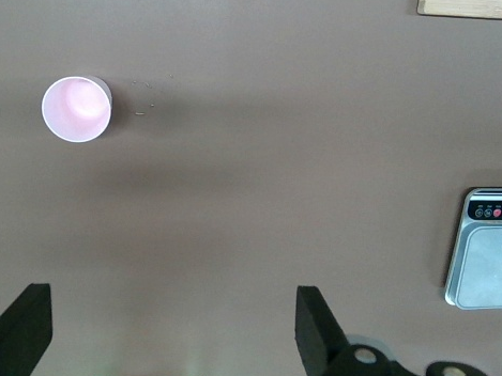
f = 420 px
Point to an upright pink cup, then give the depth in cm.
Answer:
(76, 108), 54.1 centimeters
